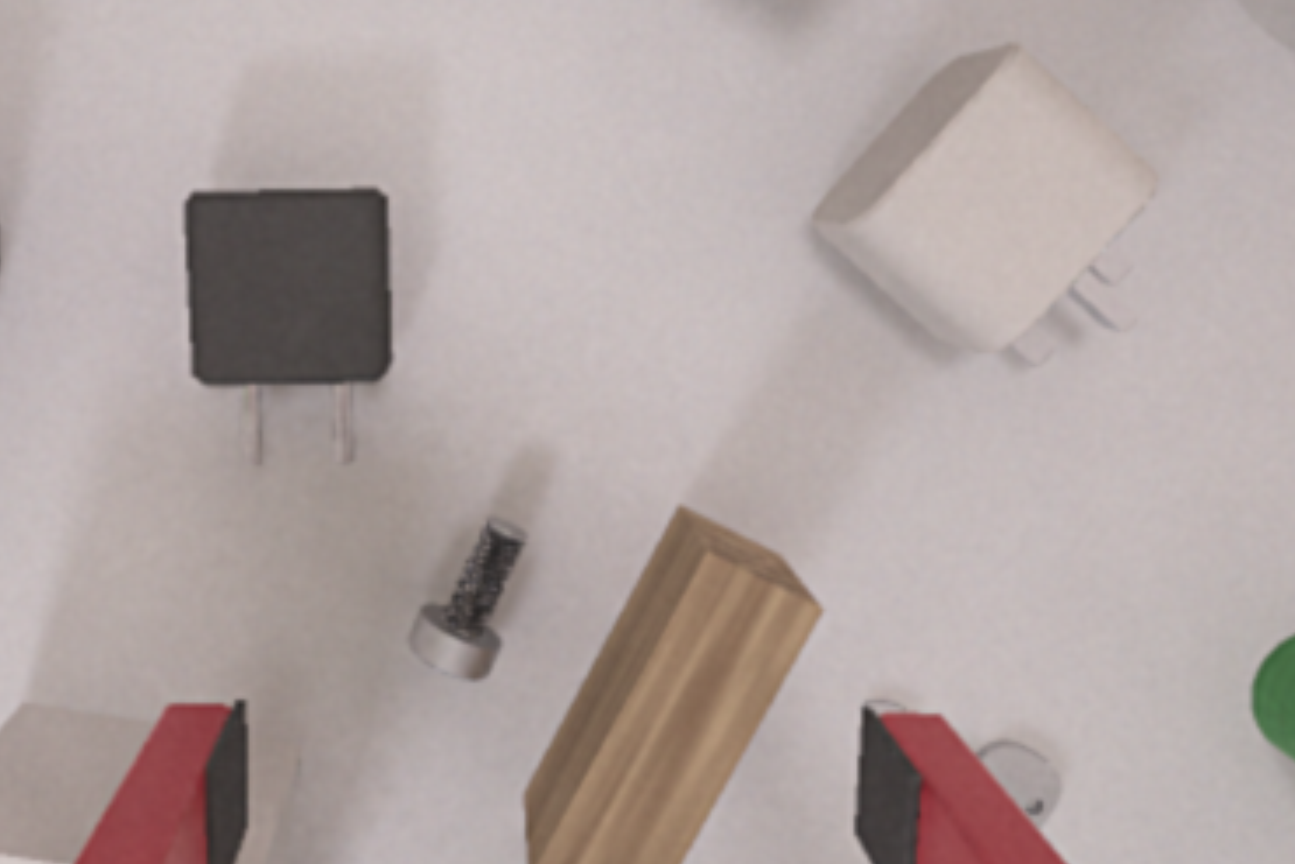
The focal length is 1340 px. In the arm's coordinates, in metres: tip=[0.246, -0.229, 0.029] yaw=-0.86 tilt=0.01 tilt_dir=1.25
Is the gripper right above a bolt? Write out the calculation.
Bolt: at (467, 613)
Where the gripper would land: (525, 516)
Error right in the image ≈ -0.011 m
Error up in the image ≈ -0.018 m
Image right, in the arm's axes = (cos(yaw), sin(yaw)) = (cos(-0.86), sin(-0.86)) = (0.652, -0.758)
Image up, in the arm's axes = (-sin(yaw), cos(yaw)) = (0.758, 0.652)
Move = error right × image right + error up × image up = -0.011 × (0.652, -0.758) + (-0.018) × (0.758, 0.652) = (-0.021, -0.003) m
Target = tip + move = (0.246, -0.229) + (-0.021, -0.003) = (0.225, -0.232) m
Distance to move = √((-0.021)² + (-0.003)²) = 0.021 m
Lined up (within 0.02 m)? 0.021 ≥ 0.02, so no
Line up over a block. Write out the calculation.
Block: at (663, 718)
Where the gripper would land: (525, 516)
Error right in the image ≈ 0.026 m
Error up in the image ≈ -0.029 m
Image right, in the arm's axes = (cos(yaw), sin(yaw)) = (cos(-0.86), sin(-0.86)) = (0.652, -0.758)
Image up, in the arm's axes = (-sin(yaw), cos(yaw)) = (0.758, 0.652)
Move = error right × image right + error up × image up = 0.026 × (0.652, -0.758) + (-0.029) × (0.758, 0.652) = (-0.005, -0.039) m
Target = tip + move = (0.246, -0.229) + (-0.005, -0.039) = (0.241, -0.268) m
Distance to move = √((-0.005)² + (-0.039)²) = 0.039 m
Lined up before the move (within 0.02 m)? 0.039 ≥ 0.02, so no
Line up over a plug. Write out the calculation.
Plug: at (288, 299)
Where the gripper would land: (525, 516)
Error right in the image ≈ -0.047 m
Error up in the image ≈ 0.048 m
Image right, in the arm's axes = (cos(yaw), sin(yaw)) = (cos(-0.86), sin(-0.86)) = (0.652, -0.758)
Image up, in the arm's axes = (-sin(yaw), cos(yaw)) = (0.758, 0.652)
Move = error right × image right + error up × image up = -0.047 × (0.652, -0.758) + 0.048 × (0.758, 0.652) = (0.006, 0.067) m
Target = tip + move = (0.246, -0.229) + (0.006, 0.067) = (0.252, -0.162) m
Distance to move = √(0.006² + 0.067²) = 0.067 m
Lined up before the move (within 0.02 m)? 0.067 ≥ 0.02, so no
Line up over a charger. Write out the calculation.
Charger: at (992, 204)
Where the gripper would land: (525, 516)
Error right in the image ≈ 0.081 m
Error up in the image ≈ 0.069 m
Image right, in the arm's axes = (cos(yaw), sin(yaw)) = (cos(-0.86), sin(-0.86)) = (0.652, -0.758)
Image up, in the arm's axes = (-sin(yaw), cos(yaw)) = (0.758, 0.652)
Move = error right × image right + error up × image up = 0.081 × (0.652, -0.758) + 0.069 × (0.758, 0.652) = (0.105, -0.016) m
Target = tip + move = (0.246, -0.229) + (0.105, -0.016) = (0.351, -0.245) m
Distance to move = √(0.105² + (-0.016)²) = 0.106 m
Lined up before the move (within 0.02 m)? 0.106 ≥ 0.02, so no
